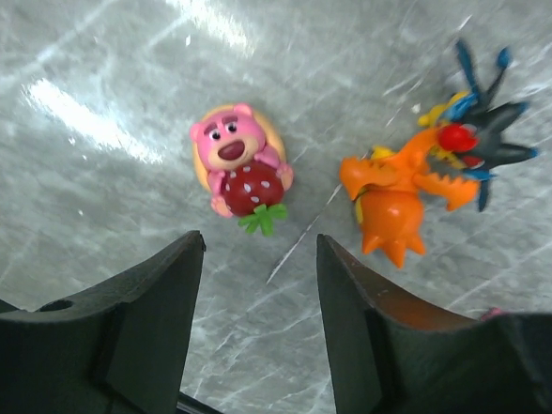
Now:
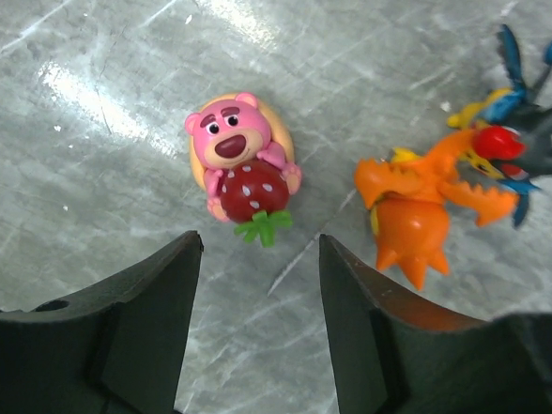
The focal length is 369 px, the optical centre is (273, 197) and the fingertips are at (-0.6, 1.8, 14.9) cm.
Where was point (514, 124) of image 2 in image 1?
[471, 121]
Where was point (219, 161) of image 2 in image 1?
[221, 163]
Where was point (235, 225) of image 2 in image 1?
[238, 219]
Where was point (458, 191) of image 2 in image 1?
[429, 181]
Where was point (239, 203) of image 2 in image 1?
[241, 199]
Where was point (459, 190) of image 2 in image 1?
[429, 180]
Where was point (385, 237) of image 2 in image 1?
[368, 224]
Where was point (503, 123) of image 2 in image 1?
[461, 121]
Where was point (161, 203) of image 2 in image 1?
[167, 204]
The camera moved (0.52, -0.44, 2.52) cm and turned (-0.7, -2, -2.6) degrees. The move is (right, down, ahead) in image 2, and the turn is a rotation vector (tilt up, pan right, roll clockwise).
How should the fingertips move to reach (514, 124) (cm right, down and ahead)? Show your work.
Match in image 1: (471, 121)
Lens distortion: small, but the shift is too small to rely on once the turn is undone
Estimated depth ≈ 15.0 cm
Right of the camera = (x - centre x) * depth / focal length = (514 - 273) * 15.0 / 369 = 9.8 cm
Down from the camera = (y - centre y) * depth / focal length = (124 - 197) * 15.0 / 369 = -3.0 cm
Offset = (right, down, depth) - fingertips = (9.8, -3.0, 15.0) - (-0.6, 1.8, 14.9) = (10.4, -4.8, 0.1) cm
If I closed now, would that point be between the fingertips? no
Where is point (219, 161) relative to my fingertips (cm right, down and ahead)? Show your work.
Match in image 1: (221, 163)
Lens distortion: small
Corrected for the turn = (221, 163) rotated by (0.7, 2, 2.6) degrees = (236, 157)
Disparity in x = 236 - 219 = 17 px
Pixels from centre = 236 - 273 = -37 px
Depth = (focal length * move right - pixels from centre * move ahead) / disparity = (369 * 0.52 - (-37) * 2.52) / 17 = (191.88 - (-93.24)) / 17 = 285.12 / 17 = 16.8 cm
Right of the camera = (x - centre x) * depth / focal length = (219 - 273) * 16.8 / 369 = -2.5 cm
Down from the camera = (y - centre y) * depth / focal length = (161 - 197) * 16.8 / 369 = -1.6 cm
Offset = (right, down, depth) - fingertips = (-2.5, -1.6, 16.8) - (-0.6, 1.8, 14.9) = (-1.9, -3.4, 1.9) cm
If I closed now, would that point be between the fingertips? no
